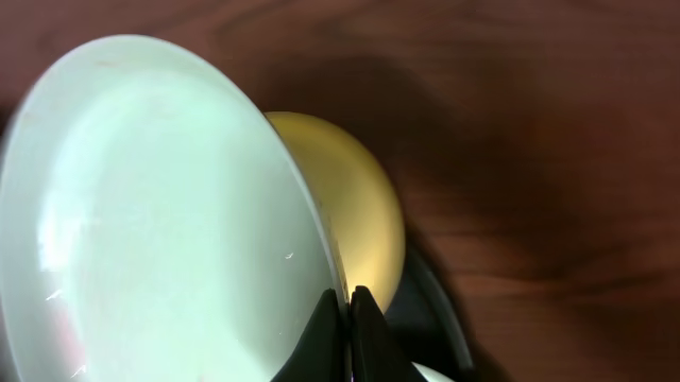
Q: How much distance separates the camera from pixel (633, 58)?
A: The range from the camera to pixel (633, 58) is 0.30 m.
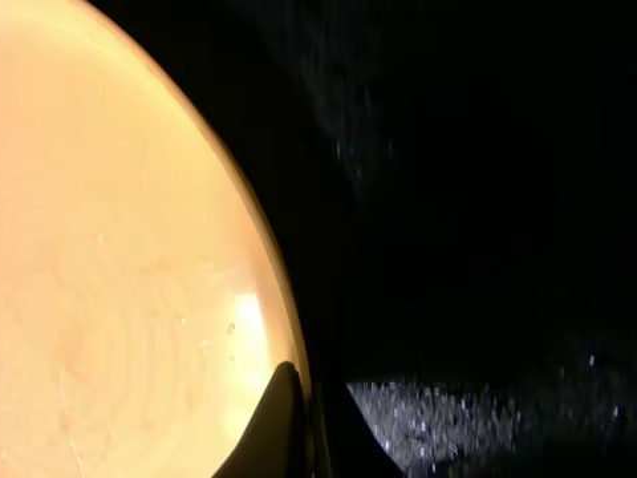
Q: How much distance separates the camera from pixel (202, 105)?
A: The range from the camera to pixel (202, 105) is 0.09 m.
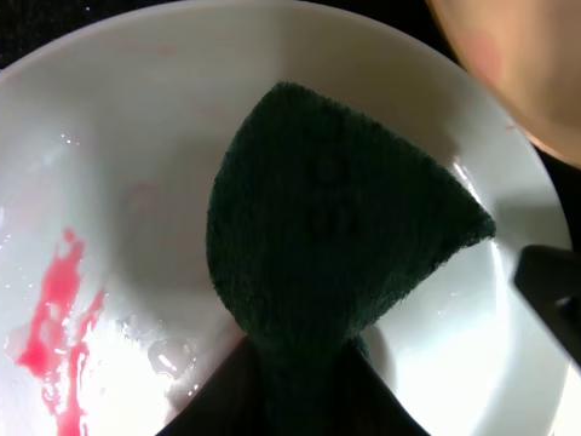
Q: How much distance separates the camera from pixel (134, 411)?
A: The range from the camera to pixel (134, 411) is 0.12 m.
